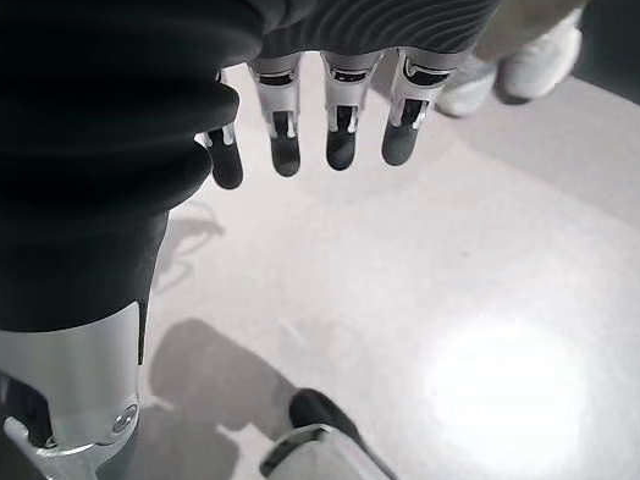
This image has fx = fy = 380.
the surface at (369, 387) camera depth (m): 0.541
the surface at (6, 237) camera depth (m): 0.041
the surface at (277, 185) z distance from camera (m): 0.609
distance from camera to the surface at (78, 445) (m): 0.064
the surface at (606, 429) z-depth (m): 0.490
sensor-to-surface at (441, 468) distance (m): 0.512
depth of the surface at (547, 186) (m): 0.548
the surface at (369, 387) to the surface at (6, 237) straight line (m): 0.550
